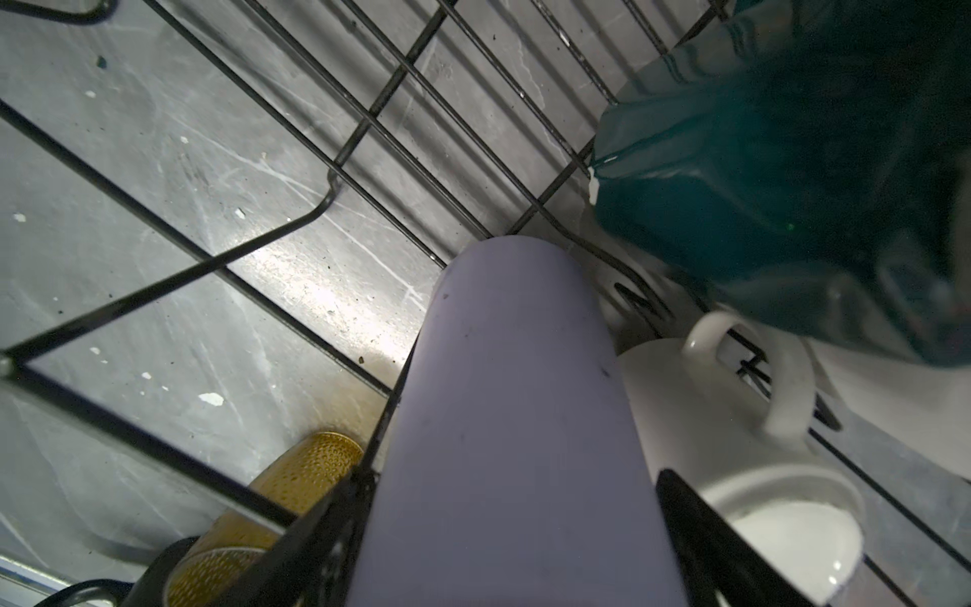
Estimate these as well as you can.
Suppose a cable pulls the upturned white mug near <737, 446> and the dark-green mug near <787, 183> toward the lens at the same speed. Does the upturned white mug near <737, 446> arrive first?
no
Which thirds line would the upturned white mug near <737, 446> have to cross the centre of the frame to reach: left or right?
left
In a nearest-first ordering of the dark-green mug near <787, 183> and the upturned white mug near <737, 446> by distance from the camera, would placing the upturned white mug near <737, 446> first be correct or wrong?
wrong
